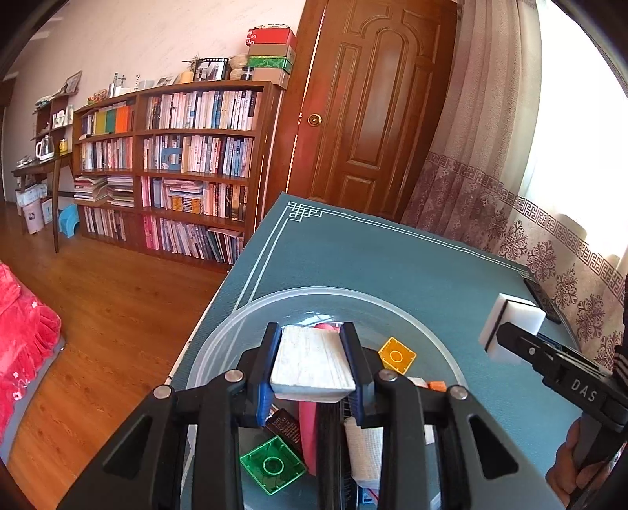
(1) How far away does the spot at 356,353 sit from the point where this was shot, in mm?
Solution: Roughly 89 mm from the viewpoint.
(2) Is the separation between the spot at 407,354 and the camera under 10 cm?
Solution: No
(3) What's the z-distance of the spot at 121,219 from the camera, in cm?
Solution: The spot at 121,219 sits about 128.4 cm away.
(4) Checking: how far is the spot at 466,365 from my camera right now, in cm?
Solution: I'd estimate 22.4 cm.
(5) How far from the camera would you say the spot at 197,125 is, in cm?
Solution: Looks like 100.5 cm.
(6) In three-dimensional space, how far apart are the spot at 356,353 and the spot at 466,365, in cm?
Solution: Roughly 22.9 cm.
